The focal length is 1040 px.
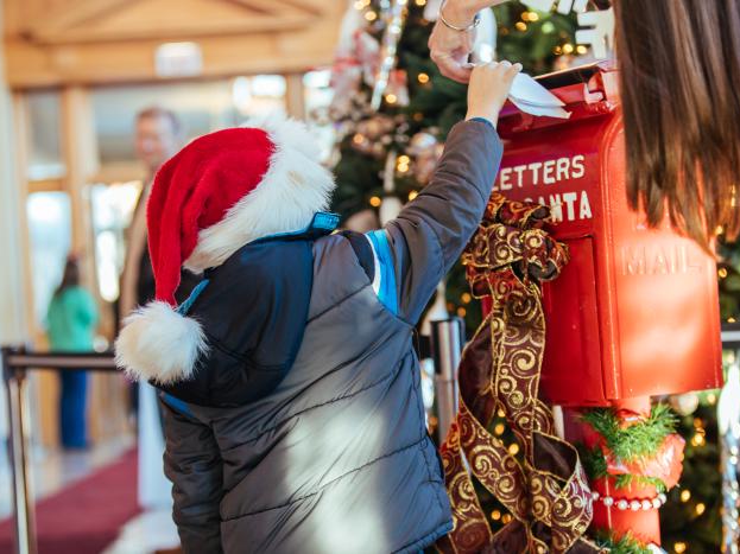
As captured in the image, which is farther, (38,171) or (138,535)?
(38,171)

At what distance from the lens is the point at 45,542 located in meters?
4.90

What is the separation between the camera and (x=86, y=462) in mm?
8099

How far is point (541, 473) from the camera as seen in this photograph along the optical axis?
6.67ft

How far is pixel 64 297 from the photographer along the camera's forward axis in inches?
345

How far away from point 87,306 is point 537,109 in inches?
292

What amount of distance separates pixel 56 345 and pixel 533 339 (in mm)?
7440

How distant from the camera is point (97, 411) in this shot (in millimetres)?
9607

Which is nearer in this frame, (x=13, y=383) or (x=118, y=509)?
(x=13, y=383)

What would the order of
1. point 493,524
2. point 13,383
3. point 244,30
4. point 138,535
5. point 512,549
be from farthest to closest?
point 244,30
point 138,535
point 13,383
point 493,524
point 512,549

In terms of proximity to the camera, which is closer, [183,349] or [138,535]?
[183,349]

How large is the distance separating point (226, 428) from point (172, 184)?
1.49 ft

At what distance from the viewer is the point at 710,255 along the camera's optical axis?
6.41ft

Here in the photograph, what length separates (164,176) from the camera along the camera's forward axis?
1948 mm

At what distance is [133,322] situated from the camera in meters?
1.88

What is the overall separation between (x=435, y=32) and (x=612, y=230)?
52 centimetres

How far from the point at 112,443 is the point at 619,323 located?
26.0 feet

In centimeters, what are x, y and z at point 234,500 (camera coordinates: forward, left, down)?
(191, 25, 41)

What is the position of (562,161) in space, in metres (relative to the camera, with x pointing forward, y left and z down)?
(2.03, -0.37, -0.22)

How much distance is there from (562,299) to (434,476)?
0.43m

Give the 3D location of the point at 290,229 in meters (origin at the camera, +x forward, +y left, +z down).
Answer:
(1.87, 0.14, -0.09)

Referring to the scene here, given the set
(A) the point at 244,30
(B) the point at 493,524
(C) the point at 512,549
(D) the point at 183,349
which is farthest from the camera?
(A) the point at 244,30

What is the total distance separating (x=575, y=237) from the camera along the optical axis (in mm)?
2018
